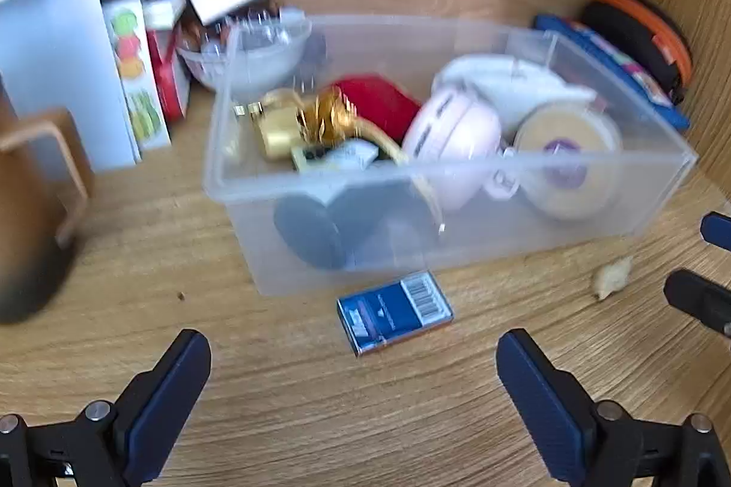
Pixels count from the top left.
Operator: Does the blue card box stretch wider than 4 centimetres?
[A] Yes [B] No
Robot: [B] No
Operator: Estimate the true distance between the blue card box located at (394, 313) and the white file holder located at (72, 41).
[A] 35.1 centimetres [B] 23.9 centimetres
Robot: [B] 23.9 centimetres
Operator: What's the camera depth reading for the shell?
[A] 17.3 centimetres [B] 27.3 centimetres [C] 6.9 centimetres [D] 10.9 centimetres
Robot: [A] 17.3 centimetres
